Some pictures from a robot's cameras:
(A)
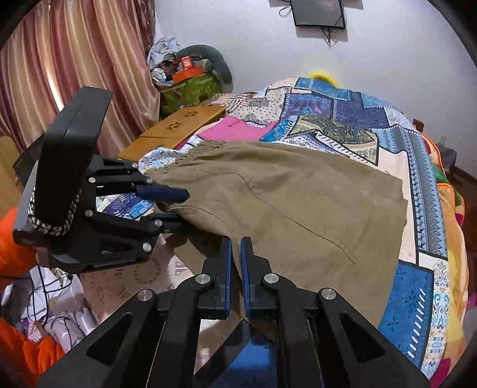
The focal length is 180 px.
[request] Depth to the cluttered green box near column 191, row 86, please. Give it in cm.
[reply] 134.4cm.
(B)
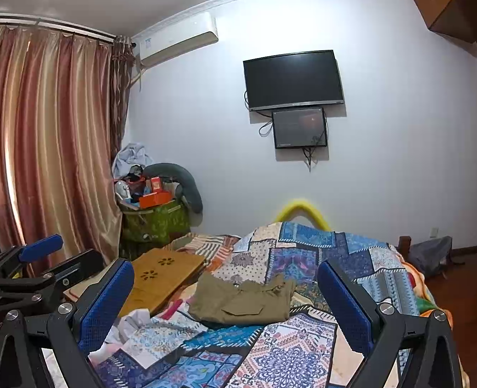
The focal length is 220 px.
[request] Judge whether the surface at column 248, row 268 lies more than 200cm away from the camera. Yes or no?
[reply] No.
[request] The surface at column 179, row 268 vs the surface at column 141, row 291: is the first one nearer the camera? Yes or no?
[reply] No.
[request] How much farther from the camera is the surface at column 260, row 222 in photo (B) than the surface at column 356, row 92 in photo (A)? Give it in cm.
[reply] 124.1cm.
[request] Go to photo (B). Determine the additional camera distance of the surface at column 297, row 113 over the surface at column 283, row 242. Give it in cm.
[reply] 58.3cm.
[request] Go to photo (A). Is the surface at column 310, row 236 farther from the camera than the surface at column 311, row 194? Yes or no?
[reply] No.
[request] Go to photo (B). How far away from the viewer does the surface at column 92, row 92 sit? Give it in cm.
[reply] 155.9cm.
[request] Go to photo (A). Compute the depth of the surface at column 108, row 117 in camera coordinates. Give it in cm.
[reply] 121.2cm.
